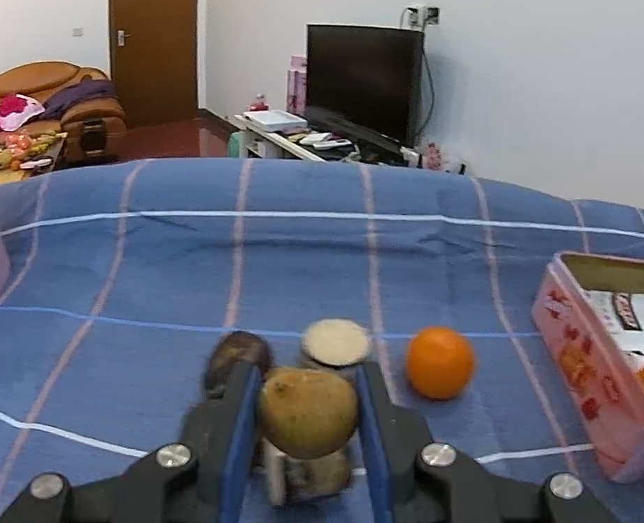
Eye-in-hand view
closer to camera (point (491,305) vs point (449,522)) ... Point (449,522).
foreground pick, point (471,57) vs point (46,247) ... Point (46,247).
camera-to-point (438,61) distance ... 57.7 inches.
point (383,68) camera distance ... 59.7 inches.
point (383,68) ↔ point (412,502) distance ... 65.5 inches.
